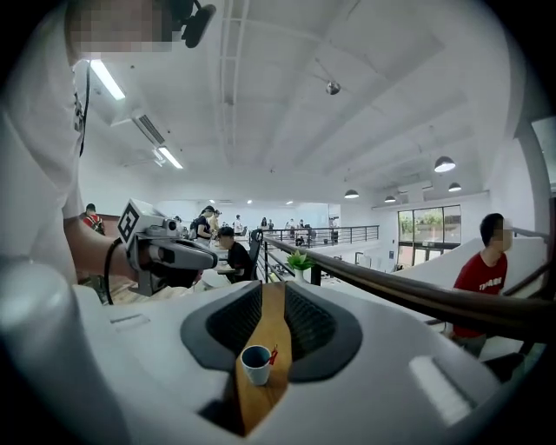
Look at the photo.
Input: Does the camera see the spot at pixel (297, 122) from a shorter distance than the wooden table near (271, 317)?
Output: no
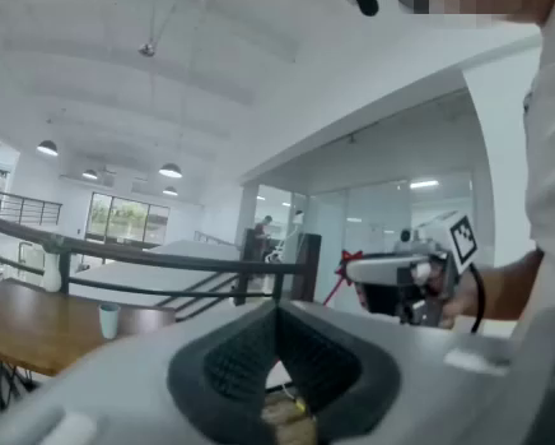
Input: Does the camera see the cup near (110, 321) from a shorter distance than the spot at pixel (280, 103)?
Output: yes
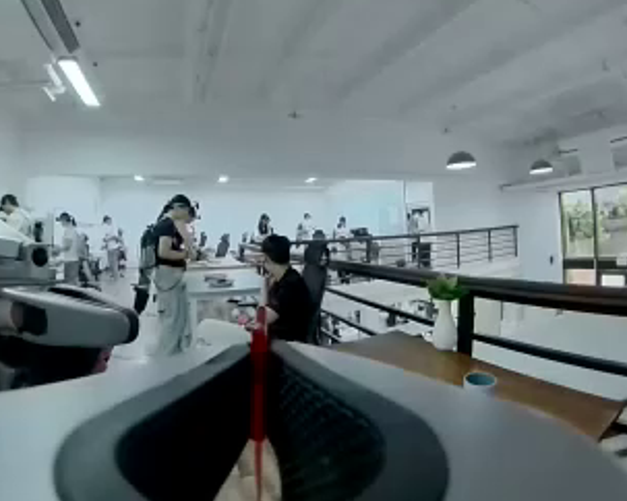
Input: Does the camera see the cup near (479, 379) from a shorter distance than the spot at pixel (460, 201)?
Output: yes
